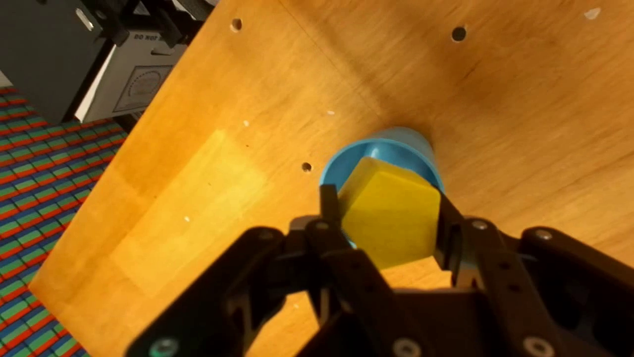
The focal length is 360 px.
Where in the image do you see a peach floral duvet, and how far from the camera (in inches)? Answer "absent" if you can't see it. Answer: absent
At which pixel can you see the block, and how far away, in inches? Answer "absent" if you can't see it. Answer: (394, 218), 6 in
